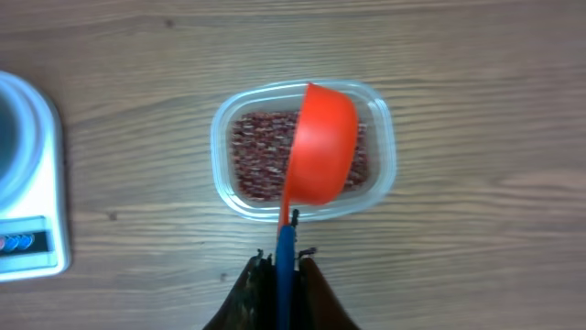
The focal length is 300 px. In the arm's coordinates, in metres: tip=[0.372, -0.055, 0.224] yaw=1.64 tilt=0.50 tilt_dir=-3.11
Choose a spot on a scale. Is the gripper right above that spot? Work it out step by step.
Scale: pixel (33, 225)
Spot straight below the gripper: (289, 272)
Offset right in the picture ≈ -0.264 m
Offset up in the picture ≈ -0.015 m, ignoring height (the point only appears above the landing spot because of the viewpoint)
Picture right, in the arm's axes = (cos(yaw), sin(yaw)) = (cos(1.64), sin(1.64)) = (-0.069, 0.998)
Picture up, in the arm's axes = (-sin(yaw), cos(yaw)) = (-0.998, -0.069)
Move = offset right * picture right + offset up * picture up = -0.264 * (-0.069, 0.998) + (-0.015) * (-0.998, -0.069) = (0.033, -0.262) m
New position = tip + move = (0.372, -0.055) + (0.033, -0.262) = (0.405, -0.317) m
Distance to move = sqrt(0.033^2 + (-0.262)^2) = 0.264 m
Lined up (within 0.02 m)? 0.264 >= 0.02, so no
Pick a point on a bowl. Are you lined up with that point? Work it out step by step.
Bowl: pixel (277, 96)
Spot straight below the gripper: (289, 272)
Offset right in the picture ≈ -0.009 m
Offset up in the picture ≈ 0.109 m
Picture right, in the arm's axes = (cos(yaw), sin(yaw)) = (cos(1.64), sin(1.64)) = (-0.069, 0.998)
Picture up, in the arm's axes = (-sin(yaw), cos(yaw)) = (-0.998, -0.069)
Move = offset right * picture right + offset up * picture up = -0.009 * (-0.069, 0.998) + 0.109 * (-0.998, -0.069) = (-0.108, -0.017) m
New position = tip + move = (0.372, -0.055) + (-0.108, -0.017) = (0.264, -0.072) m
Distance to move = sqrt((-0.108)^2 + (-0.017)^2) = 0.109 m
Lined up (within 0.02 m)? 0.109 >= 0.02, so no
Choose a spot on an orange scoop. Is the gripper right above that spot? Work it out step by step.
Orange scoop: pixel (326, 150)
Spot straight below the gripper: (289, 272)
Offset right in the picture ≈ 0.016 m
Offset up in the picture ≈ 0.043 m
Picture right, in the arm's axes = (cos(yaw), sin(yaw)) = (cos(1.64), sin(1.64)) = (-0.069, 0.998)
Picture up, in the arm's axes = (-sin(yaw), cos(yaw)) = (-0.998, -0.069)
Move = offset right * picture right + offset up * picture up = 0.016 * (-0.069, 0.998) + 0.043 * (-0.998, -0.069) = (-0.044, 0.013) m
New position = tip + move = (0.372, -0.055) + (-0.044, 0.013) = (0.328, -0.042) m
Distance to move = sqrt((-0.044)^2 + 0.013^2) = 0.046 m
Lined up (within 0.02 m)? 0.046 >= 0.02, so no
